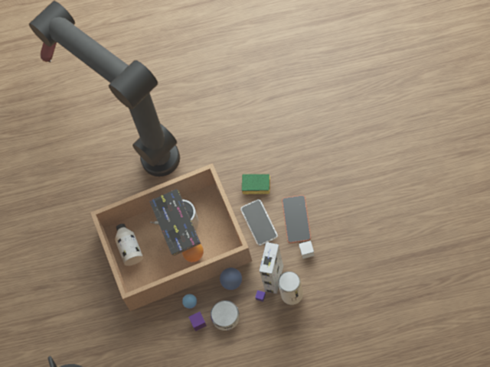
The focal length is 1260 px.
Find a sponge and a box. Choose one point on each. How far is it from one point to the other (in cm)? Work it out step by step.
Sponge: pixel (256, 183), depth ≈ 390.3 cm
Box: pixel (174, 222), depth ≈ 377.4 cm
Gap in the image plane ≈ 27.1 cm
Depth gap = 390.3 − 377.4 = 12.9 cm
Distance = √(gap in the image plane² + depth gap²) = √(27.1² + 12.9²) = 30.0 cm
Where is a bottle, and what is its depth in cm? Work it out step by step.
Pixel: (128, 245)
Opposite edges: (119, 224), (135, 264)
Span in pixels = √((135 − 119)² + (264 − 224)²) = 43 px
True span ≈ 13.3 cm
Distance = focal length × true span ÷ span in pixels = 1260 × 13.3 ÷ 43 = 389.7 cm
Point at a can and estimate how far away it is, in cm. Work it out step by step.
Pixel: (225, 315)
Opposite edges: (210, 315), (239, 315)
Span in pixels = 239 − 210 = 29 px
True span ≈ 8.5 cm
Distance = focal length × true span ÷ span in pixels = 1260 × 8.5 ÷ 29 = 369.3 cm
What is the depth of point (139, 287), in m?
3.712
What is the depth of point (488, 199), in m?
3.835
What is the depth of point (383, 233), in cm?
382.7
